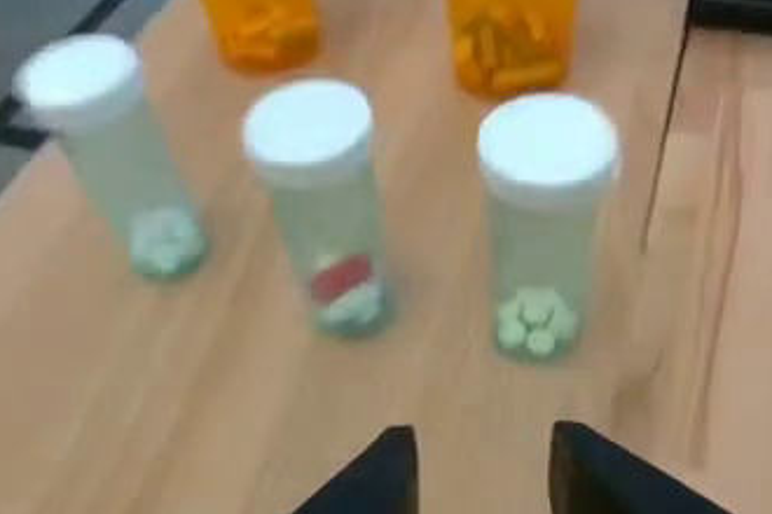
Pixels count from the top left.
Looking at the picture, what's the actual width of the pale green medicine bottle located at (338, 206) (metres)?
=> 0.022 meters
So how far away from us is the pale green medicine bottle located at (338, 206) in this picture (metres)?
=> 0.160 meters
